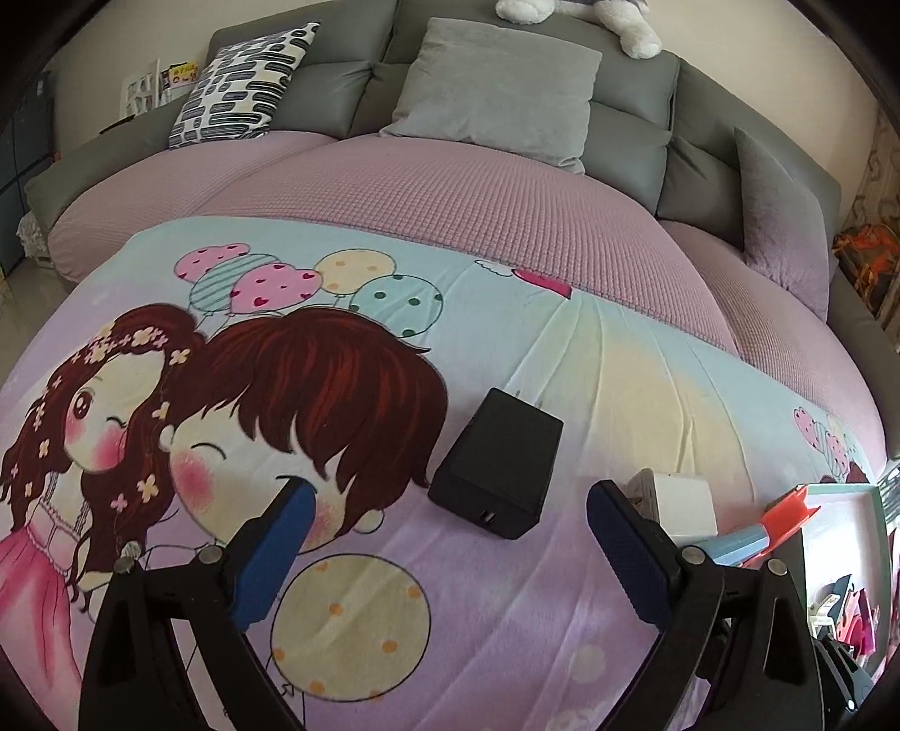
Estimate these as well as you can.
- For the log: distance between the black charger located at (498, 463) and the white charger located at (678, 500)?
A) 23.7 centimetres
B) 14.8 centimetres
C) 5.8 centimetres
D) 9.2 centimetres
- D) 9.2 centimetres
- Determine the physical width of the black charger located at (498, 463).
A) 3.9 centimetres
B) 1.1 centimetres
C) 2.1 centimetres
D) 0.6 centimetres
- A) 3.9 centimetres
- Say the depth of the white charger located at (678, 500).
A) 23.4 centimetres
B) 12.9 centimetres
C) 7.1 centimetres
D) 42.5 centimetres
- B) 12.9 centimetres
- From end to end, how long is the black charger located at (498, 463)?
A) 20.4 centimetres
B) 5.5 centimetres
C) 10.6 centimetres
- B) 5.5 centimetres
